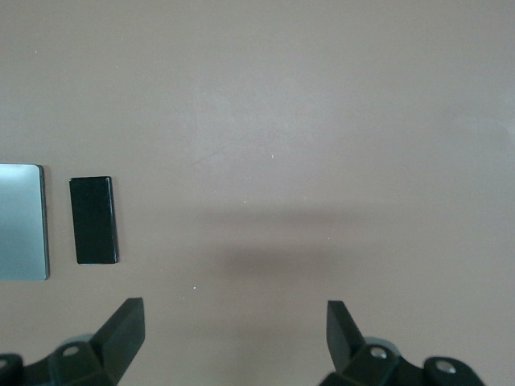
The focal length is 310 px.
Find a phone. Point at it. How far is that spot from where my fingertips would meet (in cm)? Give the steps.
Where the fingertips would meet: at (239, 307), depth ≈ 16.4 cm
Phone: at (90, 192), depth ≈ 54.6 cm
Forward = object depth - fingertip depth = 54.6 - 16.4 = 38.2 cm
Right of the fingertips ≈ -28.7 cm
Down from the fingertips ≈ -6.3 cm
Total distance = √(forward² + right² + down²) = √(38.2² + (-28.7)² + (-6.3)²) = 48.2 cm
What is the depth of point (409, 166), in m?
0.543
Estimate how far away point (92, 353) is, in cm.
10.9
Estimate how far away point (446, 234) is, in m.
0.555
